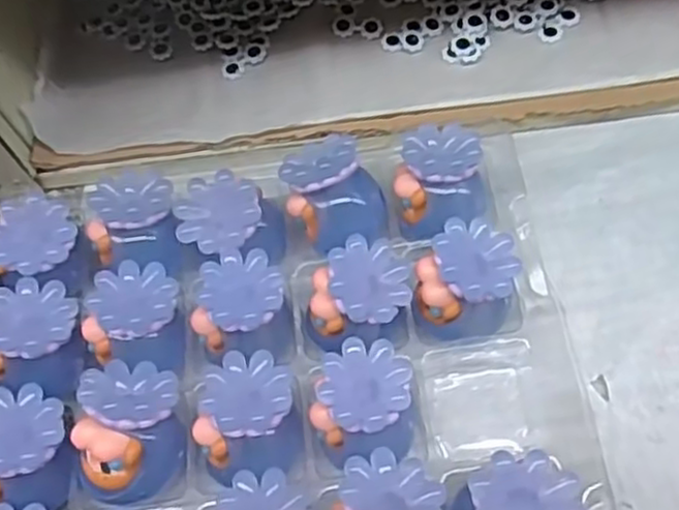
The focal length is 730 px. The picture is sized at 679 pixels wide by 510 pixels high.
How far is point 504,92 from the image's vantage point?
1.199 feet

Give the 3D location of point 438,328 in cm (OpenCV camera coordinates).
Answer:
(4.1, 3.0, 30.2)

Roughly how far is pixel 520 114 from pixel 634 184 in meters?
0.064

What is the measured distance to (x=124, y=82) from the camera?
0.396 m

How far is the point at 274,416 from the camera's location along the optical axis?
0.270m

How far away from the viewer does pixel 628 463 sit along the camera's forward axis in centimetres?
28.9

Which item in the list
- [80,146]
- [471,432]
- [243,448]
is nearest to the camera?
[243,448]

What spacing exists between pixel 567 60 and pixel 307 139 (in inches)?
5.44

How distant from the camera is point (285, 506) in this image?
264 millimetres

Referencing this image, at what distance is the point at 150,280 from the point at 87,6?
0.205 meters

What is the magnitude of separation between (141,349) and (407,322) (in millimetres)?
110

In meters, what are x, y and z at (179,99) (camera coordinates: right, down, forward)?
(-0.084, -0.082, 0.386)

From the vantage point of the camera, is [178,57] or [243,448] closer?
[243,448]

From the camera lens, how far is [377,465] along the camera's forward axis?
258 millimetres

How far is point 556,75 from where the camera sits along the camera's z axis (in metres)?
0.367

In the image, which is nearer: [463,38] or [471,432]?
[471,432]

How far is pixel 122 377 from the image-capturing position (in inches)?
11.35

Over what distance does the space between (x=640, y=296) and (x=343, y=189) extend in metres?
0.139

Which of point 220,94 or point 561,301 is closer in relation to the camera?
point 561,301

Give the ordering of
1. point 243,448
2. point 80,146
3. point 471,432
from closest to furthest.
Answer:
point 243,448, point 471,432, point 80,146

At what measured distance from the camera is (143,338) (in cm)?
30.2

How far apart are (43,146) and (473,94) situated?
219 mm

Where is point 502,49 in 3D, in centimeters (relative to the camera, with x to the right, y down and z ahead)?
(8.4, -10.6, 37.7)
